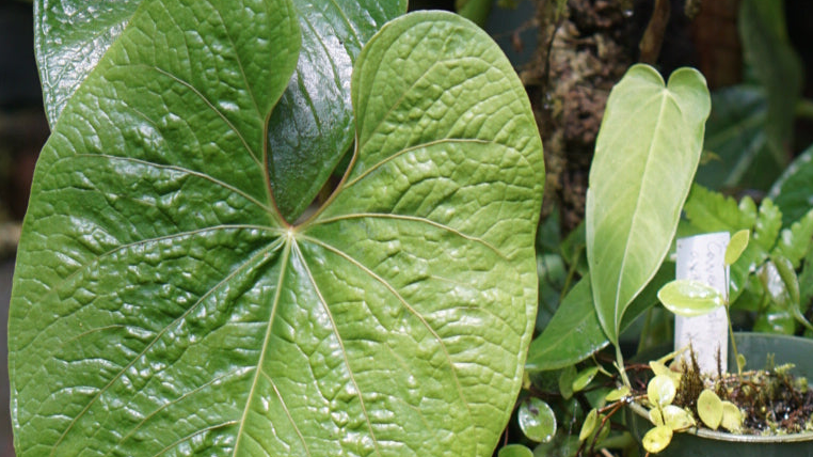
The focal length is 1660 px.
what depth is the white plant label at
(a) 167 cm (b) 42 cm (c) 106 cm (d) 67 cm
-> (d) 67 cm
